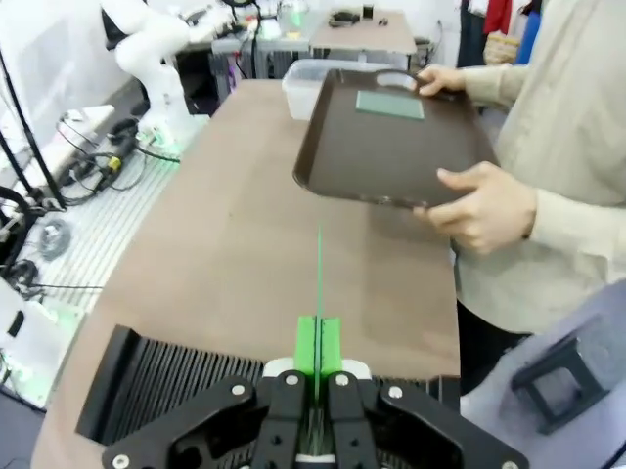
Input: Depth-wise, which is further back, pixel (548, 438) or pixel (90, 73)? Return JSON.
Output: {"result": "pixel (90, 73)"}
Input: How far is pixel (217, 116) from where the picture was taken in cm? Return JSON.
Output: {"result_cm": 90.3}
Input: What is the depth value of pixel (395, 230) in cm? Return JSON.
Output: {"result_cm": 62.0}
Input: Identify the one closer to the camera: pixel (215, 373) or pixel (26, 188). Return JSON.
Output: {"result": "pixel (215, 373)"}
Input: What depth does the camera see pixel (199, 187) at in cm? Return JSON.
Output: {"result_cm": 70.9}
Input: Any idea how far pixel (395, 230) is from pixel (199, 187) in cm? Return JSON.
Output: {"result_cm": 41.2}
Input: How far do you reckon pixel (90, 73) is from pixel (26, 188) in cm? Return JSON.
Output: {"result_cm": 237.5}
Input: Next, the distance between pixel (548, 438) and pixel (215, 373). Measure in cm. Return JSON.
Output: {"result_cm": 138.8}
